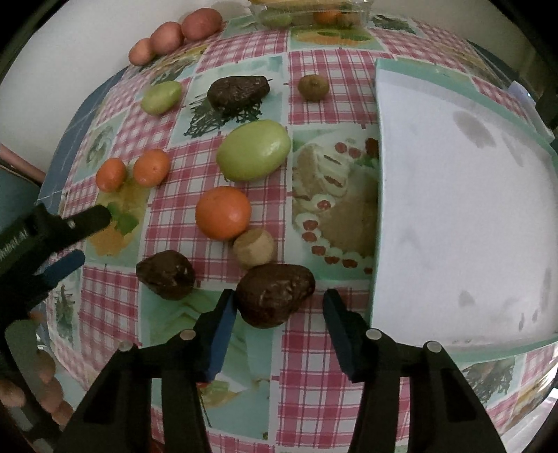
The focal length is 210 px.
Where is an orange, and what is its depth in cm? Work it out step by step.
Location: (223, 209)
Edge pixels: (223, 186), (223, 240)
Size in the image = 240 − 186 = 54 px
True size ≈ 3.4 cm
Depth = focal length × true size ÷ size in the image = 210 × 3.4 ÷ 54 = 13.2 cm
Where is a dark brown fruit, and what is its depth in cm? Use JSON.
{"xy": [272, 291], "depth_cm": 10.5}
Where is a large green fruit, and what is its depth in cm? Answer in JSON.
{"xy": [256, 148], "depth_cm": 12.4}
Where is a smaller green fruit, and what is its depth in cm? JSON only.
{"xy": [159, 98], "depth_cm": 17.3}
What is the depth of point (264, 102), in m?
0.17
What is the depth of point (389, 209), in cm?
12.7
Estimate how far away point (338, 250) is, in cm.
13.2
